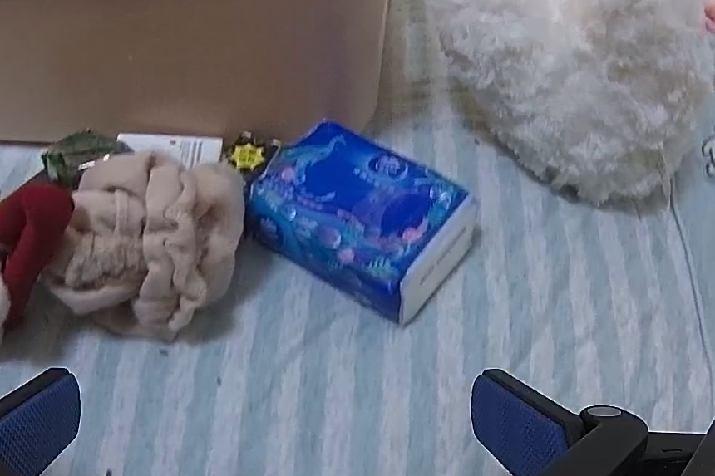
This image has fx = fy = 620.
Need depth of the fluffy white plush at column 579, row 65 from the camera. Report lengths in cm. 28.3 cm
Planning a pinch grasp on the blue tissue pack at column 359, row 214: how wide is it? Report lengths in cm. 7.3 cm
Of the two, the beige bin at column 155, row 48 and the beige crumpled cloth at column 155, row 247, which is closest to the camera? the beige crumpled cloth
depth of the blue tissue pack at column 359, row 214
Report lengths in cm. 28.3 cm
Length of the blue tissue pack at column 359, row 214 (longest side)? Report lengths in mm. 102 mm
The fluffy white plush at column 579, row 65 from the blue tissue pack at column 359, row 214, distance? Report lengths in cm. 13.9 cm
